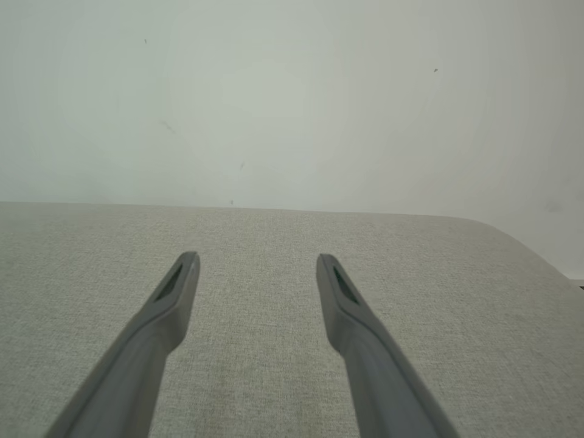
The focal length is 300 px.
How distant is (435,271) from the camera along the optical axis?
31.0 centimetres

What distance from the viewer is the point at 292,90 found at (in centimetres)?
57.7

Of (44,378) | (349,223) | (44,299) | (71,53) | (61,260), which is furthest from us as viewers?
(71,53)

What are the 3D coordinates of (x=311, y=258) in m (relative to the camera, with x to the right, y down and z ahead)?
(0.018, 0.040, 0.304)

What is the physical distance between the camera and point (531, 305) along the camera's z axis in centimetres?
28.2

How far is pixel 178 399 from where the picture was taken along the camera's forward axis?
16.7 centimetres

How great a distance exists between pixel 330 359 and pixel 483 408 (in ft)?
0.306

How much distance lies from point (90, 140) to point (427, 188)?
74.2 cm

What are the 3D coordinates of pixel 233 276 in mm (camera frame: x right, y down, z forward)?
(-53, 52, 265)

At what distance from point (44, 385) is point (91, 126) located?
23.08 inches

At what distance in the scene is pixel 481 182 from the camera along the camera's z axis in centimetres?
68.4

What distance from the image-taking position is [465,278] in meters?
0.305

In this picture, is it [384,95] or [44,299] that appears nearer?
[44,299]

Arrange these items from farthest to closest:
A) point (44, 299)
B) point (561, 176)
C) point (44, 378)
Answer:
point (561, 176)
point (44, 299)
point (44, 378)

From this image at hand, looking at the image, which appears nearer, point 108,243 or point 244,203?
point 108,243

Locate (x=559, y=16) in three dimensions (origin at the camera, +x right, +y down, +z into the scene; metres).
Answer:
(0.464, -0.351, 0.534)

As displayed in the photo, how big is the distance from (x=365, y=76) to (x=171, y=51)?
1.202 ft

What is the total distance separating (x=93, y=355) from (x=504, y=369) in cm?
27.6

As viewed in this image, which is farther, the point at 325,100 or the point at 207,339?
the point at 325,100

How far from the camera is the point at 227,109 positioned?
1.929 ft

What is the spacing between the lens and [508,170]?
0.673m

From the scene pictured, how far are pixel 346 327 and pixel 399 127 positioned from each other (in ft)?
2.009

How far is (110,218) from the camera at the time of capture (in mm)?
358
